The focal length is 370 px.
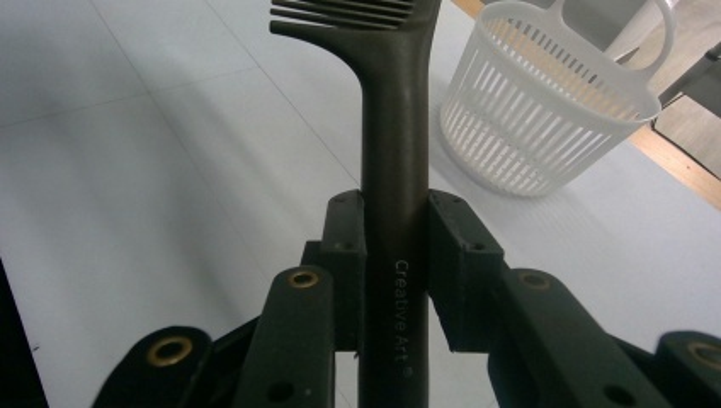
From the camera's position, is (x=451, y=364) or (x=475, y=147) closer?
(x=451, y=364)

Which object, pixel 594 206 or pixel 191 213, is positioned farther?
pixel 594 206

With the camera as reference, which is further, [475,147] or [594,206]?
[594,206]

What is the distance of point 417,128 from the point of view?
0.275 feet

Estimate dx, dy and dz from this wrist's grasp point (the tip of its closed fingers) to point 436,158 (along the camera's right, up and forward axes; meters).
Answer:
(0.054, 0.044, 0.195)

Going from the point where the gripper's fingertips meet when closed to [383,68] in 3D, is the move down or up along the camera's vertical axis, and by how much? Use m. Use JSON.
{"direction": "up", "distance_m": 0.037}

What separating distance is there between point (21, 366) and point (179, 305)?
0.067 metres

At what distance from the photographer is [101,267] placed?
198mm

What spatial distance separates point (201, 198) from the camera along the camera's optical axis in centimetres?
23.7

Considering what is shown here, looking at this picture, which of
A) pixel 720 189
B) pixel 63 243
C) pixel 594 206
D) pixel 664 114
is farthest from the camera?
pixel 664 114

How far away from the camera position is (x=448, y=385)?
8.08 inches

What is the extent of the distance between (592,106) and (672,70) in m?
1.872

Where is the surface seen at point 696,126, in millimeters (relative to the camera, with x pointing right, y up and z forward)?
(1303, 298, 1423)

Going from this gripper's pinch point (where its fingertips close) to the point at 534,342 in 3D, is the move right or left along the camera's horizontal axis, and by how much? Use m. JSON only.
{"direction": "right", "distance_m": 0.018}

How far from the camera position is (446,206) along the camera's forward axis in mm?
89

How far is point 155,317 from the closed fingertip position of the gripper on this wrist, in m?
0.149

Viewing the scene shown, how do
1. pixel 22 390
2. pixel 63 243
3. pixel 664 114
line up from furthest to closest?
pixel 664 114 > pixel 63 243 > pixel 22 390

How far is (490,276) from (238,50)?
0.327 meters

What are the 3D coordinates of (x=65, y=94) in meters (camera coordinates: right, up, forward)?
(-0.206, 0.077, 0.257)

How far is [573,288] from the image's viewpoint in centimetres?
26.4

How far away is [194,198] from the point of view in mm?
236

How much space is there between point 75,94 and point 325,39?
0.263 m

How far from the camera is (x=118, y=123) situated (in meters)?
0.254

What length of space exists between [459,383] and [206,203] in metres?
0.187

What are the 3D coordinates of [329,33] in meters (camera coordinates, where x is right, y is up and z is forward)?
(-0.007, 0.039, 0.084)

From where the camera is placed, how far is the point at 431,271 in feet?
0.293
